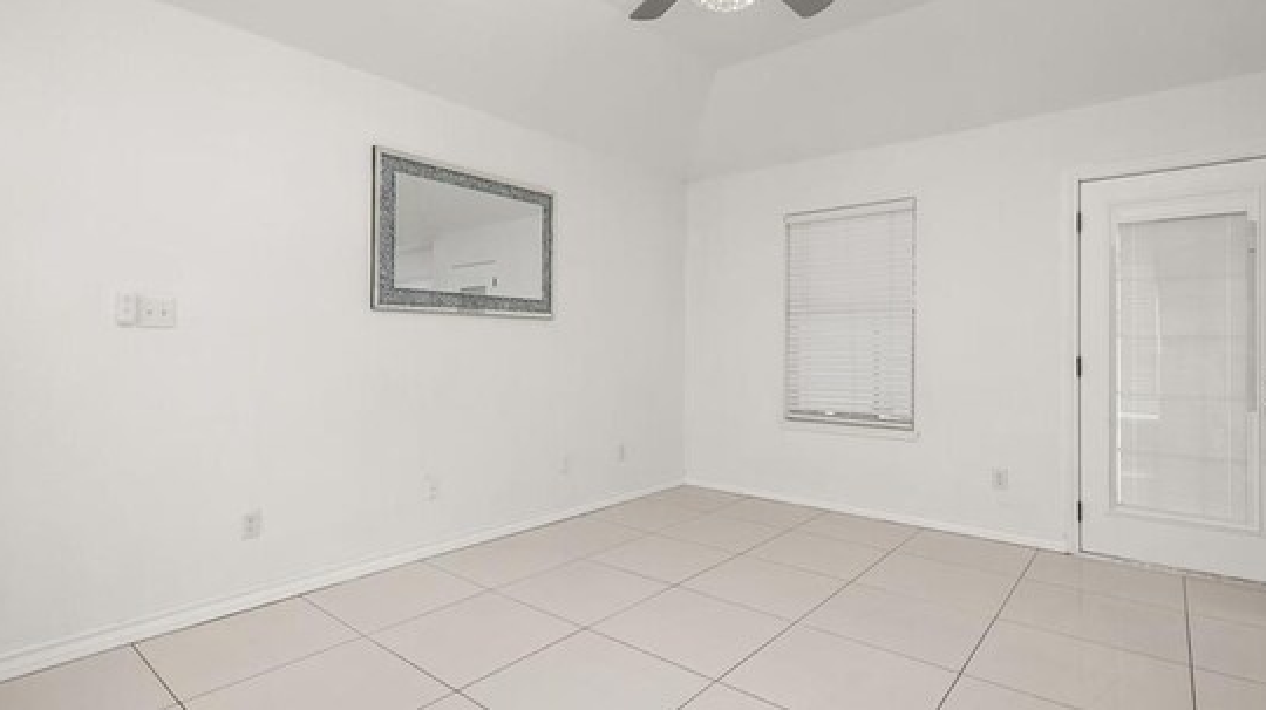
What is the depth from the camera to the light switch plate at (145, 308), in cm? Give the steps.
Edge pixels: (114, 309), (177, 313)
Real size parallel to the image plane ≈ 24.4 cm
Size in pixels = √((177 − 114)² + (313 − 309)²) = 63 px
Focal length ≈ 610 px
Depth = focal length × real size / size in pixels = 610 × 24.4 / 63 = 236.3 cm
